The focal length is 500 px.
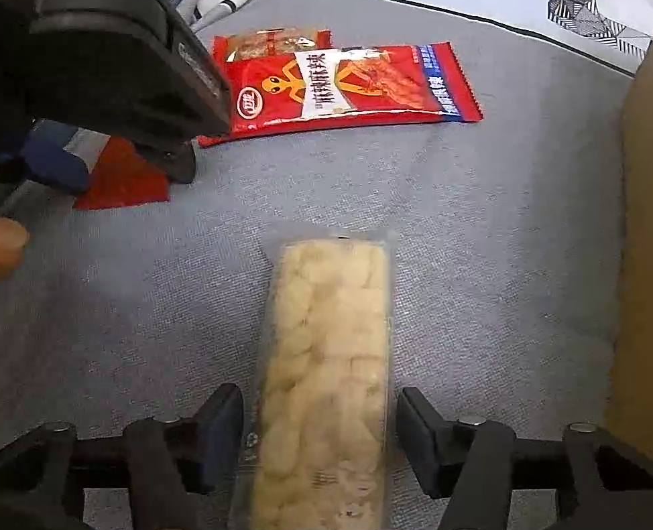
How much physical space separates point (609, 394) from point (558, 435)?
0.03 meters

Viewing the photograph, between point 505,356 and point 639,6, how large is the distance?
354 millimetres

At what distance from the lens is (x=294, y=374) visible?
135 millimetres

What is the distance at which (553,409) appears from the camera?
168 mm

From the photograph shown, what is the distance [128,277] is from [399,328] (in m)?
0.12

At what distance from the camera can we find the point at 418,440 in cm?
10.6

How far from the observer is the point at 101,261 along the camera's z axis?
212 mm

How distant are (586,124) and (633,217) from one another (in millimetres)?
88

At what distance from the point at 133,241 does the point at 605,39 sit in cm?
34.2

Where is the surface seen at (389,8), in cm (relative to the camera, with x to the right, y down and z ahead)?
(4.4, -17.9, 31.5)

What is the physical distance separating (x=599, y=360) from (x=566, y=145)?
0.12m

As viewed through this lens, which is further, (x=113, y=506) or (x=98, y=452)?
(x=113, y=506)

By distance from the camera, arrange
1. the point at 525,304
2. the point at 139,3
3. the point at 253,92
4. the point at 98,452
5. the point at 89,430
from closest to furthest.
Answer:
the point at 98,452 < the point at 139,3 < the point at 89,430 < the point at 525,304 < the point at 253,92

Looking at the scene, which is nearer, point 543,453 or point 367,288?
point 543,453

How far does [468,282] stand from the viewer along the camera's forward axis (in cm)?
20.1

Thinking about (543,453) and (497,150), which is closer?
(543,453)

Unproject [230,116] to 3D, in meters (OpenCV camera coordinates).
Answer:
(-0.033, -0.052, 0.168)

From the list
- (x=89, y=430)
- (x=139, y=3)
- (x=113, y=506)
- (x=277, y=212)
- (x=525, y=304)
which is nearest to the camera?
(x=139, y=3)

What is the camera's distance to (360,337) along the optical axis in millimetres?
141

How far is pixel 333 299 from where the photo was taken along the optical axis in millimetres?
147

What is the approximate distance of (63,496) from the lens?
64mm

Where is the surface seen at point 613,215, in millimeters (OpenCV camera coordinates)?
(141, -25, 218)

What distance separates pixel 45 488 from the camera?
6.4 cm
